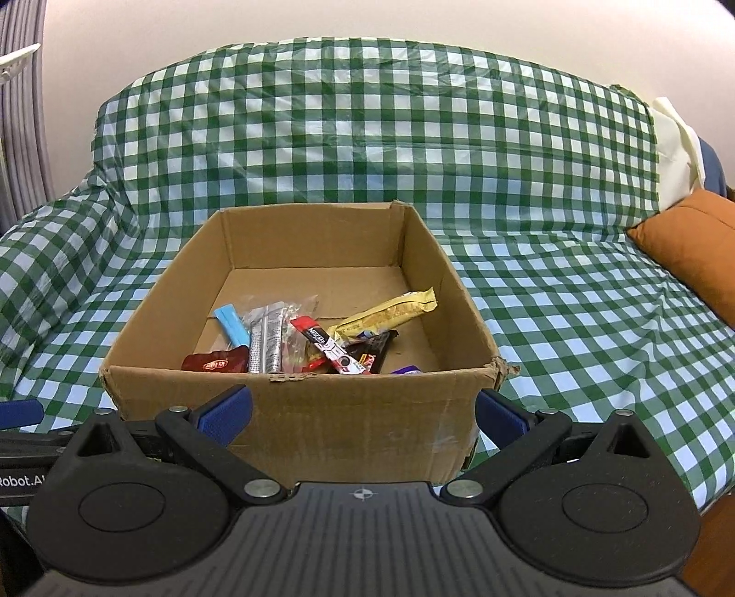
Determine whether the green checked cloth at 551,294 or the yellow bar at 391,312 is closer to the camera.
The yellow bar.

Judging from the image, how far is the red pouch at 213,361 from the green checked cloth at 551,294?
51.4 centimetres.

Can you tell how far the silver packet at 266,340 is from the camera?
32.9 centimetres.

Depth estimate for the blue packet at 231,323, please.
36.1 centimetres.

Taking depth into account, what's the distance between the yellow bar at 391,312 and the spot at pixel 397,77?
53.9 centimetres.

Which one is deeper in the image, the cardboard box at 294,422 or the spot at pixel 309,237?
The spot at pixel 309,237.

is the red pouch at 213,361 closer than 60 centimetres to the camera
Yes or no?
Yes.

